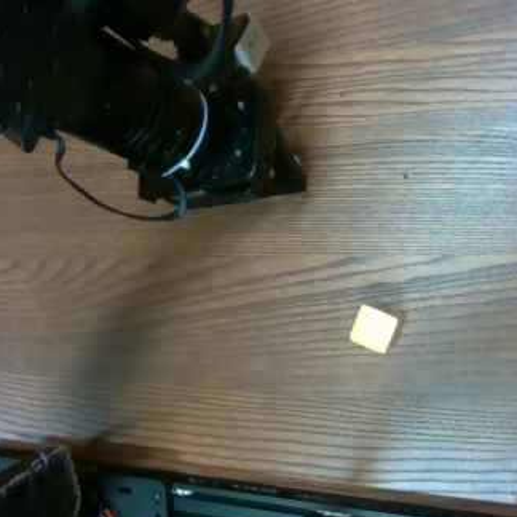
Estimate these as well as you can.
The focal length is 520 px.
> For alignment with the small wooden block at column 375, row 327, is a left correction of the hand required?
no
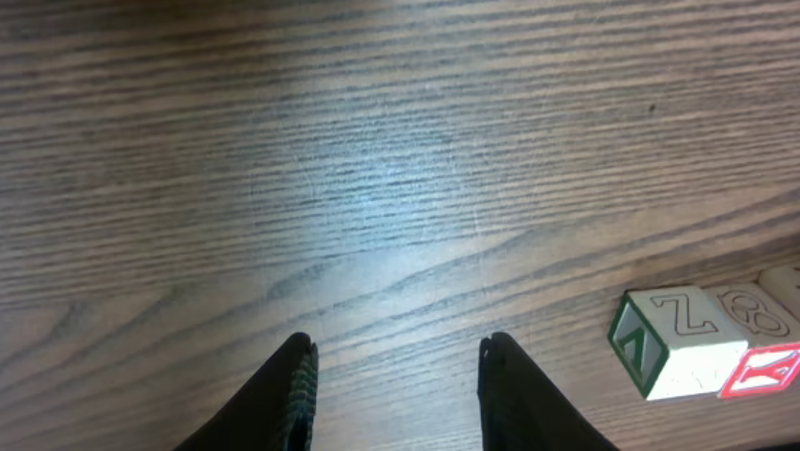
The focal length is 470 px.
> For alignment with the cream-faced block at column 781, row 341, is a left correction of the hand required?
no
